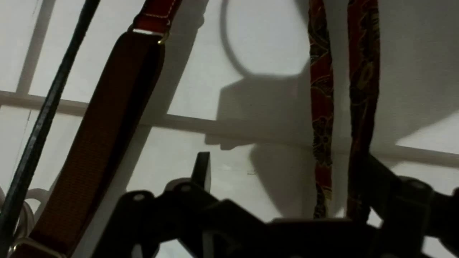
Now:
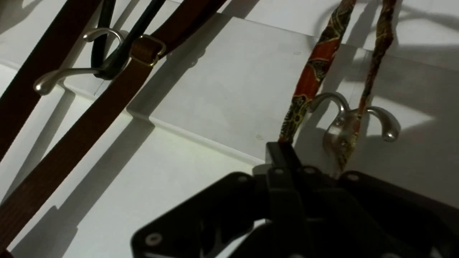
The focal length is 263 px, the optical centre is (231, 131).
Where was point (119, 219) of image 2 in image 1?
out of view
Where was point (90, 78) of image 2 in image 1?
out of view
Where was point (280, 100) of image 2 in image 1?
hidden
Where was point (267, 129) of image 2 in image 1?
out of view
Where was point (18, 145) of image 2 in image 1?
out of view
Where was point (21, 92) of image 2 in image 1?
out of view
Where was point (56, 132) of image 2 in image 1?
out of view
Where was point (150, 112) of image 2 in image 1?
out of view
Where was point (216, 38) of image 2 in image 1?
[136, 169]
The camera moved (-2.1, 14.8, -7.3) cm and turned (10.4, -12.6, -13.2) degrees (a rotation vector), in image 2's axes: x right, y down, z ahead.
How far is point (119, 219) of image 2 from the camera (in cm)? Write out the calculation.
Match in image 1: out of view, so can't triangulate
Depth by eye ≈ 22.9 cm
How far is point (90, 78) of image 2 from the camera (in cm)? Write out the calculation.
Match in image 1: out of view, so can't triangulate
Depth by eye ≈ 27.3 cm
